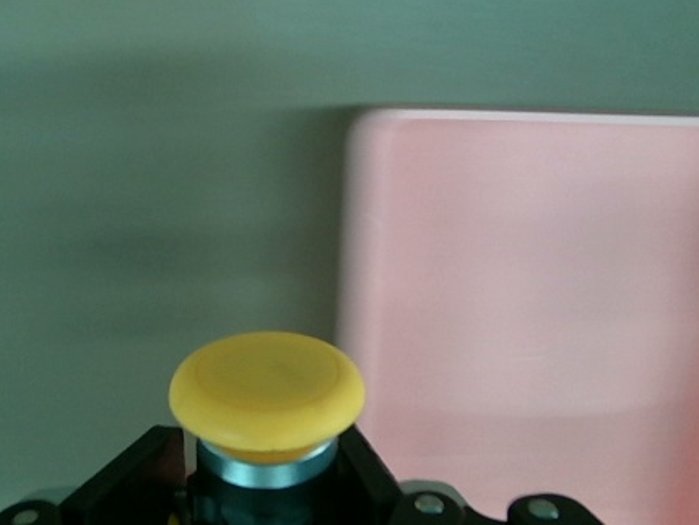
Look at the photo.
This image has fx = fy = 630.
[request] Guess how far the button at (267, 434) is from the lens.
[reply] Somewhere near 11.7 centimetres.
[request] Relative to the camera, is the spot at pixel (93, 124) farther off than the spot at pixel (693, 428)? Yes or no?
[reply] no
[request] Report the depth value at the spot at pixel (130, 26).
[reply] 32.0 centimetres from the camera.
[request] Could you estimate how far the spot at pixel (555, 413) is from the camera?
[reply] The spot at pixel (555, 413) sits about 42.6 centimetres away.
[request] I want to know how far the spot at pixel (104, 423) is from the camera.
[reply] About 40.7 centimetres.
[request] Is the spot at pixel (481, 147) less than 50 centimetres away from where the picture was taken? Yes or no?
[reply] yes
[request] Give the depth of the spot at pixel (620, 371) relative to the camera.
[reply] Roughly 41.7 centimetres.
